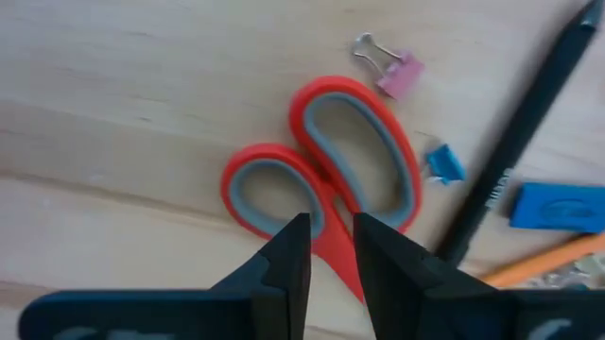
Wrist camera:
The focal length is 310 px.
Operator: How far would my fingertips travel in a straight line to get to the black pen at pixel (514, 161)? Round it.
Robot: 0.08 metres away.
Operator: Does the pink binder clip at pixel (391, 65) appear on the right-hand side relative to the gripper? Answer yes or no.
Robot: Yes
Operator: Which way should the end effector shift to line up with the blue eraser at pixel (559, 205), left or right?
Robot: Right, judging by the image.
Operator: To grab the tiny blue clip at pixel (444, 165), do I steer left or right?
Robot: My answer: right.
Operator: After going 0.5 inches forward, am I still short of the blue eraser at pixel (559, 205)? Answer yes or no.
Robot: Yes
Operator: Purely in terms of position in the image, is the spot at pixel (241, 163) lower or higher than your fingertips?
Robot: In the image, the spot at pixel (241, 163) appears higher than the fingertips.
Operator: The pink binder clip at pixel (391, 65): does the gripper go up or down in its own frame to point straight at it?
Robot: Shift up.
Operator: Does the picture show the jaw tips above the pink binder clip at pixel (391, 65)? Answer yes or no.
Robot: No.
